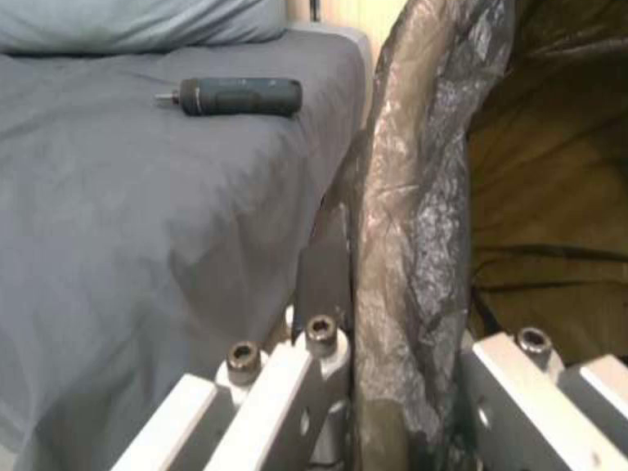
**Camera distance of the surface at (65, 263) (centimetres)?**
About 34.2 centimetres.

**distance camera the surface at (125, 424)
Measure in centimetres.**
Maybe 32.4 centimetres.

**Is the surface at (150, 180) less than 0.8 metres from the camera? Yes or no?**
yes

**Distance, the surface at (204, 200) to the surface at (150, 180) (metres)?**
Close to 0.065 metres.

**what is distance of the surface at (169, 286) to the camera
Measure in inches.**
About 14.3 inches.

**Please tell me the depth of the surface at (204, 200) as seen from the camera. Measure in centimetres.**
Its depth is about 42.4 centimetres.

